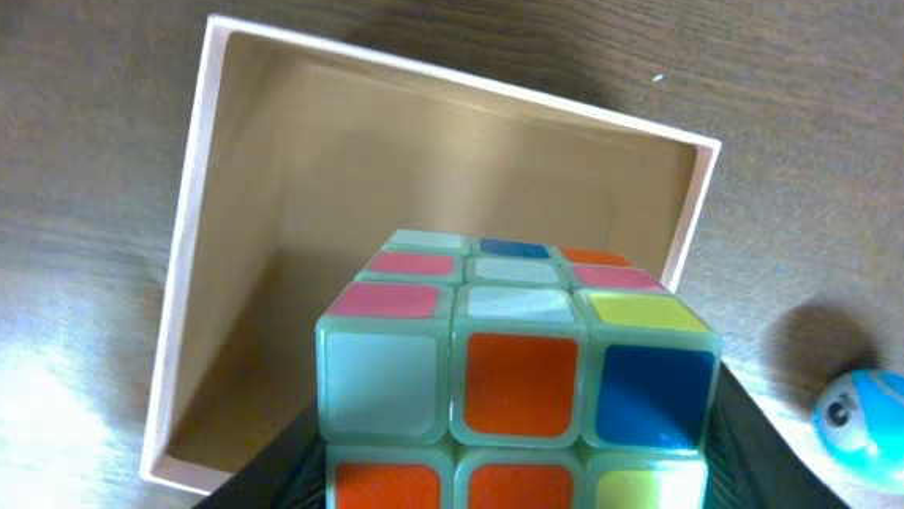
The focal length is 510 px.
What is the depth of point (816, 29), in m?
0.27
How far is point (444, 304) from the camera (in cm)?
8.2
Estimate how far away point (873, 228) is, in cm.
28.3
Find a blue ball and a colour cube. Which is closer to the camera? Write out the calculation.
Blue ball: pixel (892, 437), depth ≈ 24.7 cm
Colour cube: pixel (520, 478), depth ≈ 7.8 cm
Compare the depths: 7.8 < 24.7
Answer: colour cube
